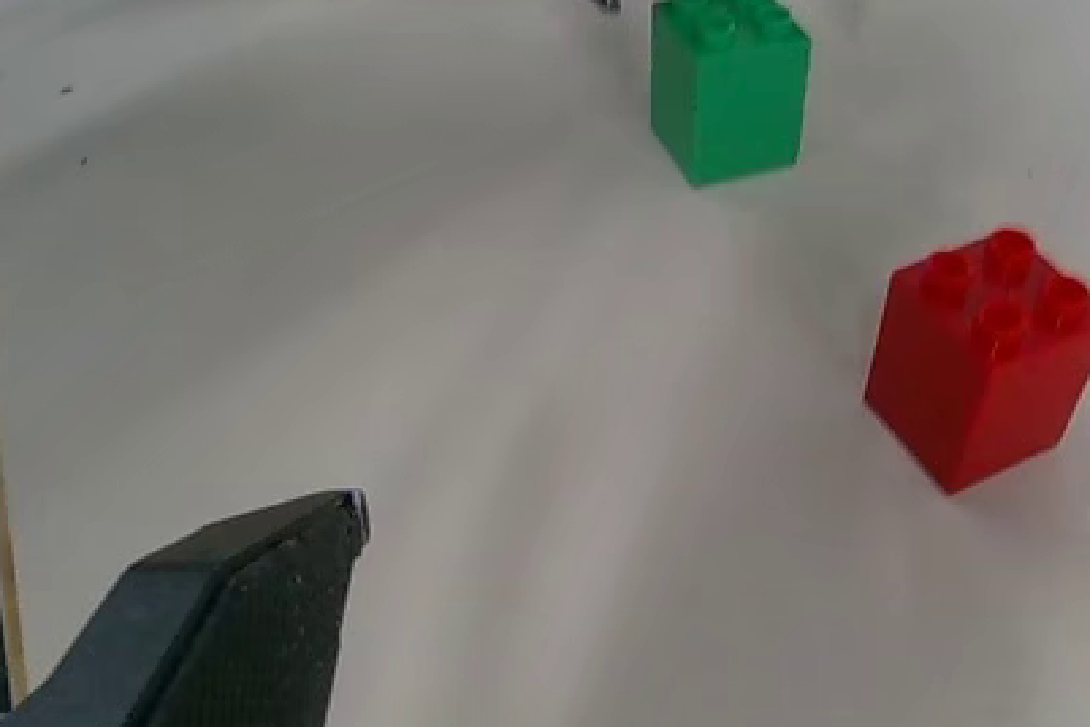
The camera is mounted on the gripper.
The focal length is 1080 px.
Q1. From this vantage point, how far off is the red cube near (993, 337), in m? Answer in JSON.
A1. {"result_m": 0.192}

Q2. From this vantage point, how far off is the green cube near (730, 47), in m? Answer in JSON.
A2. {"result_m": 0.258}

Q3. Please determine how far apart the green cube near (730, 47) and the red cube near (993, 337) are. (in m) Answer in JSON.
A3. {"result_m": 0.110}

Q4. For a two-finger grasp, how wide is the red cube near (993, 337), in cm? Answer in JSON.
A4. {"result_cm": 4.6}

